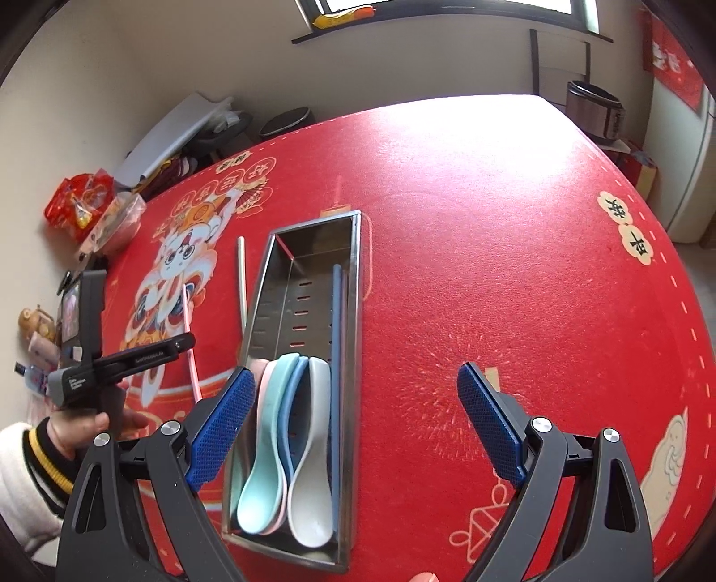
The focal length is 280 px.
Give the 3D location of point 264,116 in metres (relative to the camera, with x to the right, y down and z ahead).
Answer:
(-0.418, -0.858, 1.061)

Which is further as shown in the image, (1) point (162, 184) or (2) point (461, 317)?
(1) point (162, 184)

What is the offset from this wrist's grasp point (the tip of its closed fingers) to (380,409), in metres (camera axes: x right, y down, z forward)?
(0.019, 0.045, 0.061)

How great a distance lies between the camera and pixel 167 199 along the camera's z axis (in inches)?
22.87

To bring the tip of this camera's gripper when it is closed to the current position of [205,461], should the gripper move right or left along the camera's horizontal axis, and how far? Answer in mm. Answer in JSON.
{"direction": "left", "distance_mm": 47}

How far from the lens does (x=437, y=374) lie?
0.19 m

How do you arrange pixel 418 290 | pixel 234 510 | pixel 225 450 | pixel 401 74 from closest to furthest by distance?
pixel 225 450
pixel 234 510
pixel 418 290
pixel 401 74

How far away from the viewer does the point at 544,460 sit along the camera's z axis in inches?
2.02

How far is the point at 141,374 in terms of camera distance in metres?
0.28

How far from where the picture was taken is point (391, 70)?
86.6 centimetres

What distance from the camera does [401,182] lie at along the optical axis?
314mm

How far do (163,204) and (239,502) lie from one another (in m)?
0.71

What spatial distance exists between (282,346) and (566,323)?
0.25m

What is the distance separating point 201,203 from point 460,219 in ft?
1.55

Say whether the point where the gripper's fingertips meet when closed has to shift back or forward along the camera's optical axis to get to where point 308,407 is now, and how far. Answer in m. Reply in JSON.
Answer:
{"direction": "forward", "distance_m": 0.067}

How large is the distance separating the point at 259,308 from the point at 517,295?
0.22 metres

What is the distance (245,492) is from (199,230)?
0.41 meters

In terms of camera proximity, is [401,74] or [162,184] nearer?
[162,184]

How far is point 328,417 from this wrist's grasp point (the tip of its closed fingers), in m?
0.07

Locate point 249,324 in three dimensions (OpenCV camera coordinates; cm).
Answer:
(-8.4, 2.2, 21.5)

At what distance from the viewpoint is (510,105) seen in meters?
0.36

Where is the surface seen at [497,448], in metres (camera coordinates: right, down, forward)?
(0.047, 0.049, 0.071)

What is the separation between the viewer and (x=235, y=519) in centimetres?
13.6

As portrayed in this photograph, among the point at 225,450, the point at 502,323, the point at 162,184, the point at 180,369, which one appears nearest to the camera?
the point at 225,450

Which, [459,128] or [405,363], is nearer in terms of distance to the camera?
[405,363]

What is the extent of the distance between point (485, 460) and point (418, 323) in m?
0.12

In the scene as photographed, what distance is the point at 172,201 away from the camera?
0.55m
